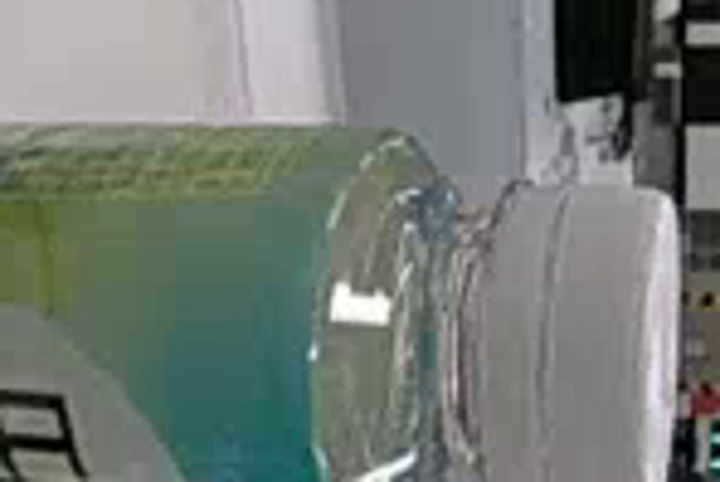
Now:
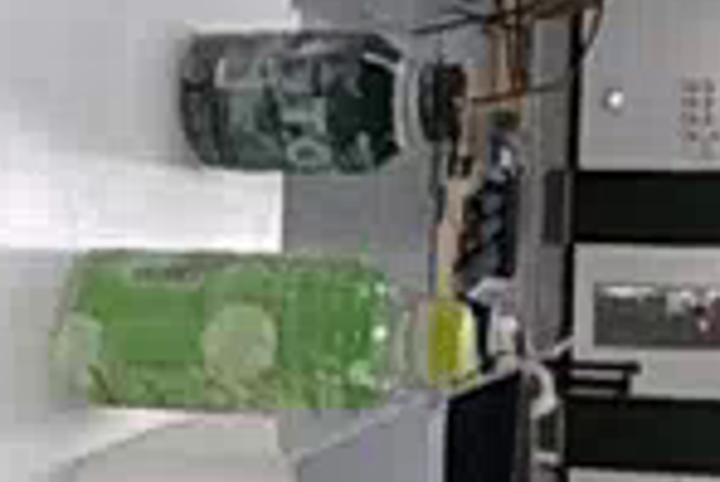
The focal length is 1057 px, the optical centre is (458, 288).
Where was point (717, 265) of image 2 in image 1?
out of view
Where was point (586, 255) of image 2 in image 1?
out of view
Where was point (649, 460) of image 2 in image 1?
out of view
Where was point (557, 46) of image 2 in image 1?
out of view
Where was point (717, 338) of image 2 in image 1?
out of view
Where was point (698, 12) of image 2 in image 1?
out of view
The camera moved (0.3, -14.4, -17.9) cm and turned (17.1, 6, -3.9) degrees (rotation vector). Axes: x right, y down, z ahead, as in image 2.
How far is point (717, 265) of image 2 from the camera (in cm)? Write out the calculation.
In image 1: out of view, so can't triangulate
Depth ≈ 886.0 cm
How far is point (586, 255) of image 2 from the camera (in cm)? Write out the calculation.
In image 1: out of view, so can't triangulate
Depth ≈ 908.1 cm
